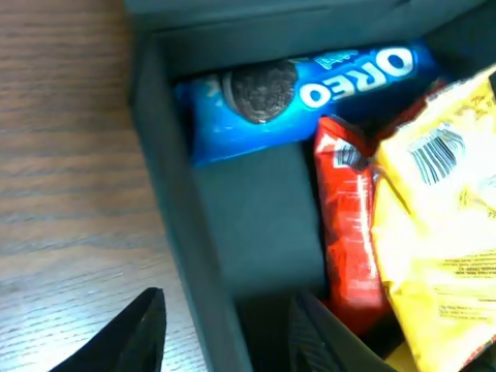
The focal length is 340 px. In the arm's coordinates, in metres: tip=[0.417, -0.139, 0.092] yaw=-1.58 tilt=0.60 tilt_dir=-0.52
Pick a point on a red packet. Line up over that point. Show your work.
Red packet: at (345, 227)
Where the gripper would land: (166, 255)
Offset right in the picture ≈ 0.084 m
Offset up in the picture ≈ 0.018 m
Picture right, in the arm's axes = (cos(yaw), sin(yaw)) = (cos(-1.58), sin(-1.58)) = (-0.009, -1.000)
Picture up, in the arm's axes = (-sin(yaw), cos(yaw)) = (1.000, -0.009)
Move = offset right × picture right + offset up × picture up = 0.084 × (-0.009, -1.000) + 0.018 × (1.000, -0.009) = (0.017, -0.084) m
New position = tip + move = (0.417, -0.139) + (0.017, -0.084) = (0.434, -0.223) m
Distance to move = √(0.017² + (-0.084)²) = 0.086 m
Lined up already (within 0.02 m)? 0.086 ≥ 0.02, so no
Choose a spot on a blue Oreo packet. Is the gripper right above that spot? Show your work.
Blue Oreo packet: at (306, 88)
Where the gripper would land: (166, 255)
Offset right in the picture ≈ 0.061 m
Offset up in the picture ≈ 0.088 m
Picture right, in the arm's axes = (cos(yaw), sin(yaw)) = (cos(-1.58), sin(-1.58)) = (-0.009, -1.000)
Picture up, in the arm's axes = (-sin(yaw), cos(yaw)) = (1.000, -0.009)
Move = offset right × picture right + offset up × picture up = 0.061 × (-0.009, -1.000) + 0.088 × (1.000, -0.009) = (0.087, -0.062) m
New position = tip + move = (0.417, -0.139) + (0.087, -0.062) = (0.504, -0.201) m
Distance to move = √(0.087² + (-0.062)²) = 0.107 m
Lined up (within 0.02 m)? 0.107 ≥ 0.02, so no
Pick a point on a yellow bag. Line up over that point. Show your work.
Yellow bag: at (455, 227)
Where the gripper would land: (166, 255)
Offset right in the picture ≈ 0.120 m
Offset up in the picture ≈ 0.019 m
Picture right, in the arm's axes = (cos(yaw), sin(yaw)) = (cos(-1.58), sin(-1.58)) = (-0.009, -1.000)
Picture up, in the arm's axes = (-sin(yaw), cos(yaw)) = (1.000, -0.009)
Move = offset right × picture right + offset up × picture up = 0.120 × (-0.009, -1.000) + 0.019 × (1.000, -0.009) = (0.018, -0.120) m
New position = tip + move = (0.417, -0.139) + (0.018, -0.120) = (0.435, -0.259) m
Distance to move = √(0.018² + (-0.120)²) = 0.121 m
Lined up already (within 0.02 m)? 0.121 ≥ 0.02, so no
